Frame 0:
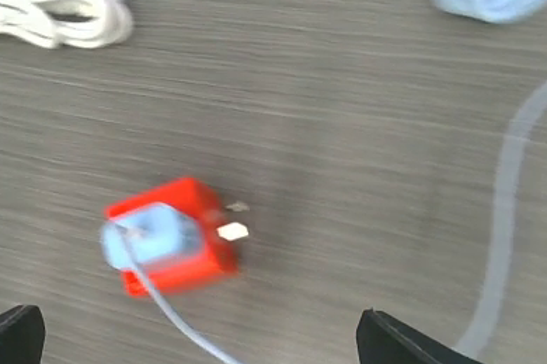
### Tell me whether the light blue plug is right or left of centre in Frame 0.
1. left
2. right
1. left

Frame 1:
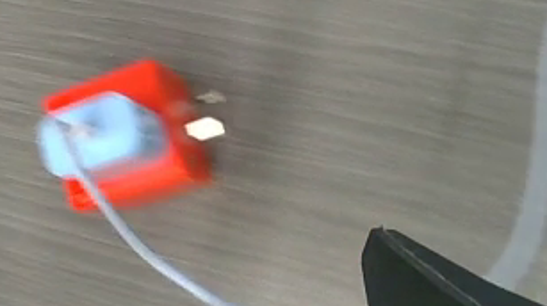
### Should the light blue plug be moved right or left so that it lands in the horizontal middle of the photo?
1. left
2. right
2. right

